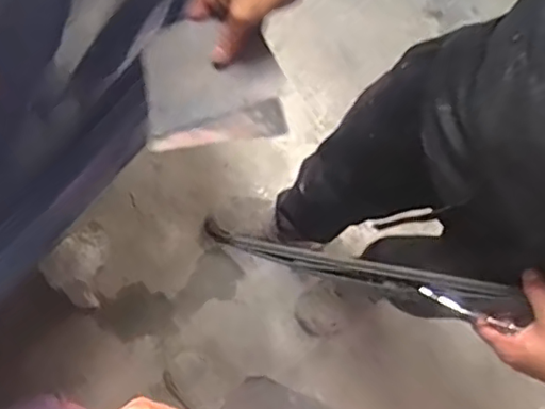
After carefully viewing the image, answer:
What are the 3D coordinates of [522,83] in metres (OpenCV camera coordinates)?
(0.194, -0.097, 0.552)

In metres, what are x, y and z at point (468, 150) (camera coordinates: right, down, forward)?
(0.197, -0.056, 0.706)

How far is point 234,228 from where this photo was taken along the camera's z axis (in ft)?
4.73

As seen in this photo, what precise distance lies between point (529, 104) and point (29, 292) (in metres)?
1.09

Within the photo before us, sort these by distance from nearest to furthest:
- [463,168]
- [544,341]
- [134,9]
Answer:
[544,341] → [463,168] → [134,9]

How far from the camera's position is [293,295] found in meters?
1.44

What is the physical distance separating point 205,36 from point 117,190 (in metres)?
0.85

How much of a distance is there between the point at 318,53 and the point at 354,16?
0.12 meters

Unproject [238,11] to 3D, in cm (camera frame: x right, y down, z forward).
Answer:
(-3.5, -18.7, 61.5)

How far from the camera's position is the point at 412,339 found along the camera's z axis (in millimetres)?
1427

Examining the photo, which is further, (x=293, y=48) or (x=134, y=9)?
(x=293, y=48)

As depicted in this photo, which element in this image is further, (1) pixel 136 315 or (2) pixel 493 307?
(1) pixel 136 315

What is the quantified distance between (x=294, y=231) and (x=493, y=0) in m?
0.70

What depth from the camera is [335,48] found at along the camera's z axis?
1.58 meters

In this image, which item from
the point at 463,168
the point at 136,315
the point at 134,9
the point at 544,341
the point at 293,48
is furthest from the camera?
the point at 293,48

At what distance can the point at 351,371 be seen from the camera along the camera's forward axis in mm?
1414

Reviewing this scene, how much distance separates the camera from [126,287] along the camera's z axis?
1.39m

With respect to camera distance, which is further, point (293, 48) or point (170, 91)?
point (293, 48)

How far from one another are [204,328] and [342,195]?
518 millimetres

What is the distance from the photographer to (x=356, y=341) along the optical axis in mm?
1414

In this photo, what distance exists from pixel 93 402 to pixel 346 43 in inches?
40.47

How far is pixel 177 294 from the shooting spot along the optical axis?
1.41 m

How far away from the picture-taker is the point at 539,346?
0.65 m
